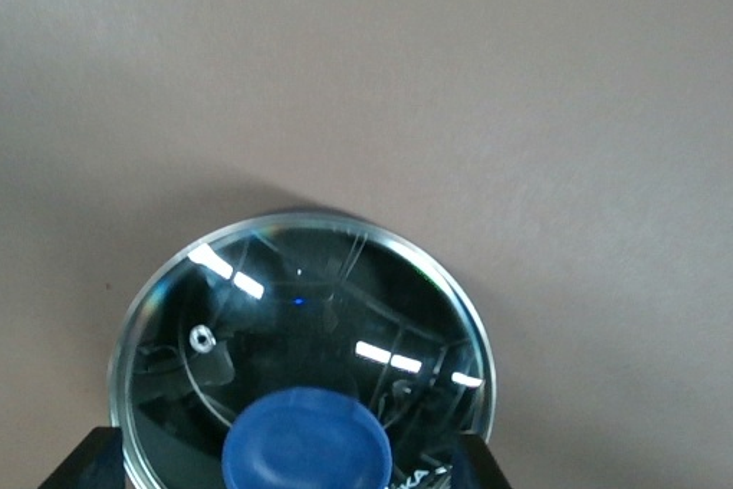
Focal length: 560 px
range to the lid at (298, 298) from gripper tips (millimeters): 105
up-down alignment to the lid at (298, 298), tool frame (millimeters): 33 up
